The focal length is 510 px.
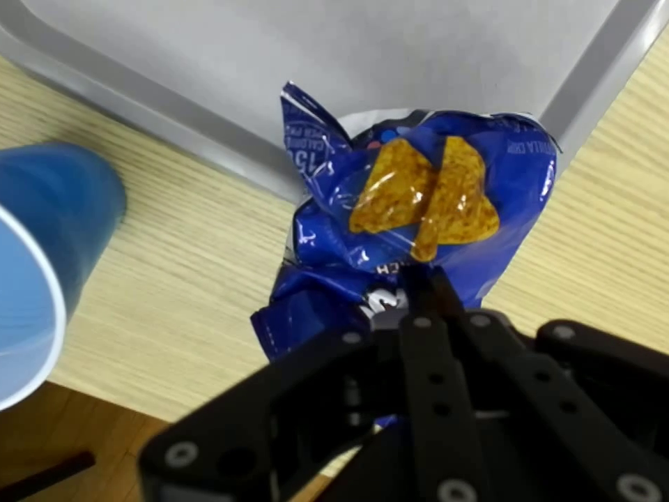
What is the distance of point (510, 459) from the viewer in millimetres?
86

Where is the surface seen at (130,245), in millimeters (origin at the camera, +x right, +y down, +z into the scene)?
(-113, -3, 281)

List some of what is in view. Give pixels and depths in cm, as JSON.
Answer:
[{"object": "bag", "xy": [423, 203], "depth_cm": 15.3}, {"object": "grey tray", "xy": [172, 125], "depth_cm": 24.0}]

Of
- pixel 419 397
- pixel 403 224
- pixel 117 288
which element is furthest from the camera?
pixel 117 288

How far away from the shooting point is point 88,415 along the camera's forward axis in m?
1.22

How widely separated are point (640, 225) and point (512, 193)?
0.18 m

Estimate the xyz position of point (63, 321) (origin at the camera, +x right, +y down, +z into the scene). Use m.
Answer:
(-0.088, 0.023, 0.165)

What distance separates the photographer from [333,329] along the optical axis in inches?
4.86

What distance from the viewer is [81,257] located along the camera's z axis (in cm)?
19.3

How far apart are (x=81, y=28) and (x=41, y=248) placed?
0.14m

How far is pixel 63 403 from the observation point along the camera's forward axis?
47.34 inches

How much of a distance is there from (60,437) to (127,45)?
4.183 ft

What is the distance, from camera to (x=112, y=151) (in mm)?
262

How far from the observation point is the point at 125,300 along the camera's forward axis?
0.29 m

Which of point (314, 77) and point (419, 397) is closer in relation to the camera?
point (419, 397)

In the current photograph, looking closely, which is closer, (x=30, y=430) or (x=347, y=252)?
(x=347, y=252)

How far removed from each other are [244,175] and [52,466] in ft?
4.41

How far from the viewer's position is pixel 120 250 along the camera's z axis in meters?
0.28
